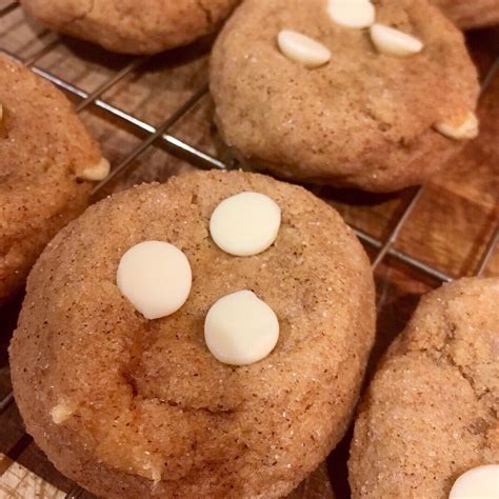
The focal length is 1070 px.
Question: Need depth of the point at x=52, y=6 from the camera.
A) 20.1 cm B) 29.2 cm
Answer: A

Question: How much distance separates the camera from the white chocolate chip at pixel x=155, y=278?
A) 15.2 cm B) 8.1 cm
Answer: A

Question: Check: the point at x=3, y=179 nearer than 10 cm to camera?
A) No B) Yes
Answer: A

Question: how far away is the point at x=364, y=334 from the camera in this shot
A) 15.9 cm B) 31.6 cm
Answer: A

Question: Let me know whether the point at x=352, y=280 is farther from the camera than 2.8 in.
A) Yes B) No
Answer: A

